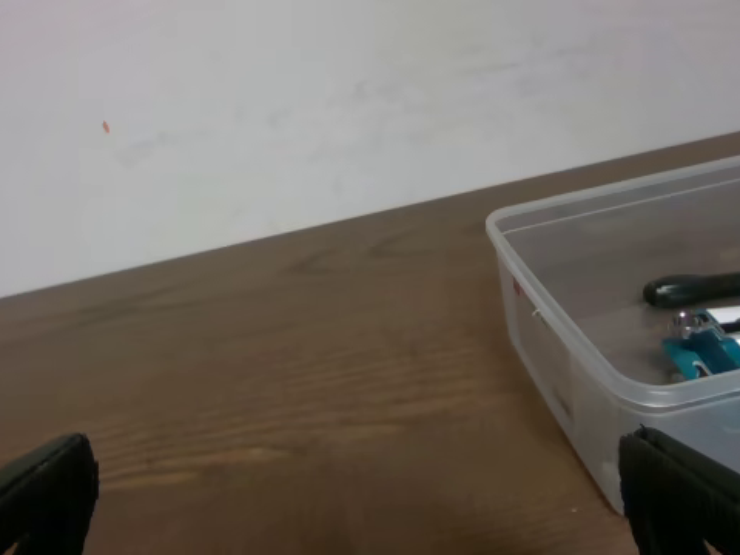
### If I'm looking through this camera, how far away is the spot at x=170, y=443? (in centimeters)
35.0 centimetres

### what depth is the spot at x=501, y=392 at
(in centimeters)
33.4 centimetres

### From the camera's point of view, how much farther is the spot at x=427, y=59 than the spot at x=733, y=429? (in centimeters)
34.7 centimetres

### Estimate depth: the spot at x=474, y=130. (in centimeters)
59.9 centimetres

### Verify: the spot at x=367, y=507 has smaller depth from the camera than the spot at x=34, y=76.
yes

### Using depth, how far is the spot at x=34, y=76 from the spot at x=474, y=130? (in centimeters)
47.3 centimetres

